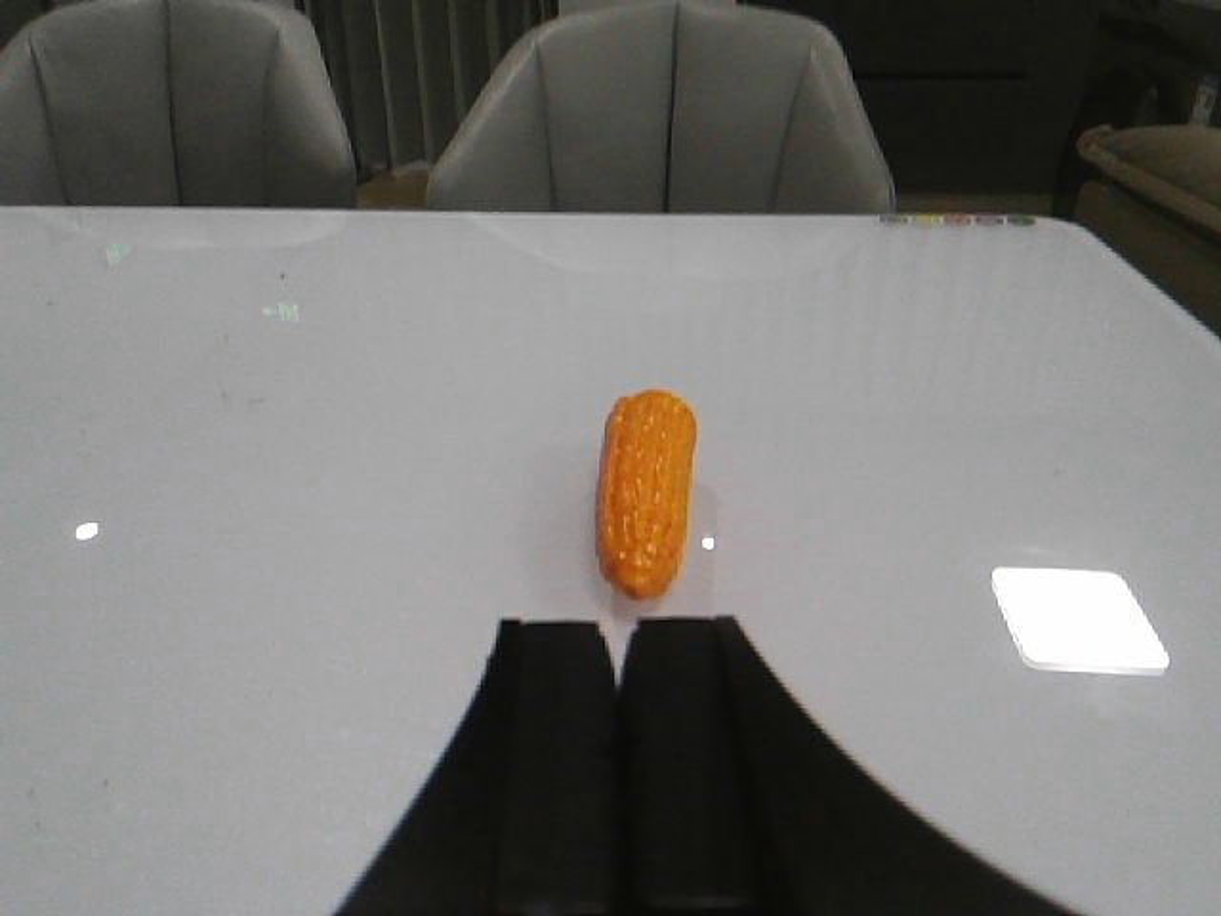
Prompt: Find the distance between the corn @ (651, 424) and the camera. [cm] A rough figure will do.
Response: Around 44 cm

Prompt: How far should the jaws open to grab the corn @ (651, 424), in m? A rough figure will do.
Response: Around 0.04 m

